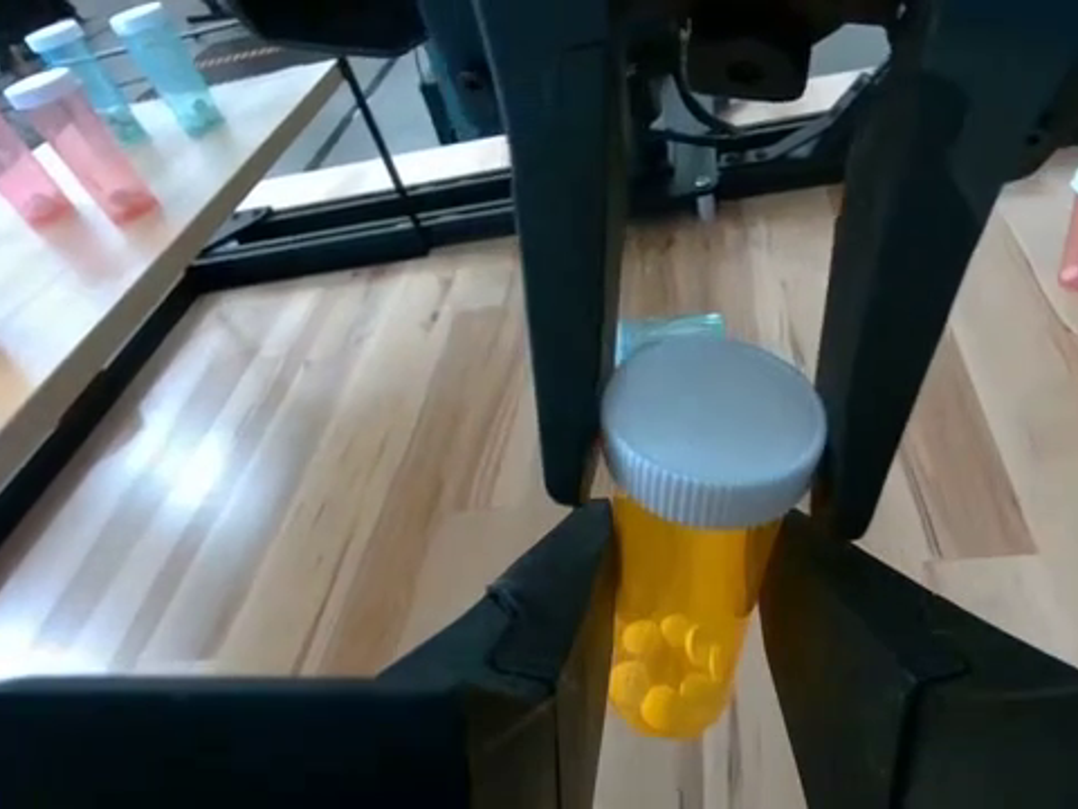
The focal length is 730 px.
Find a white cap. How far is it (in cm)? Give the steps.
Pixel: (713, 414)
Endpoints: (605, 432), (825, 432)
Span in pixels = 825 - 605 = 220 px
Real span: about 2.6 cm
Distance from the camera = focal length * real span / span in pixels = 730 * 2.6 / 220 = 8.6 cm
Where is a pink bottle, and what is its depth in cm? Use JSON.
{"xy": [50, 97], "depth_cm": 30.6}
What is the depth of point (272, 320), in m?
0.550
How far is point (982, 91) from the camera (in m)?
0.085
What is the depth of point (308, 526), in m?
0.388
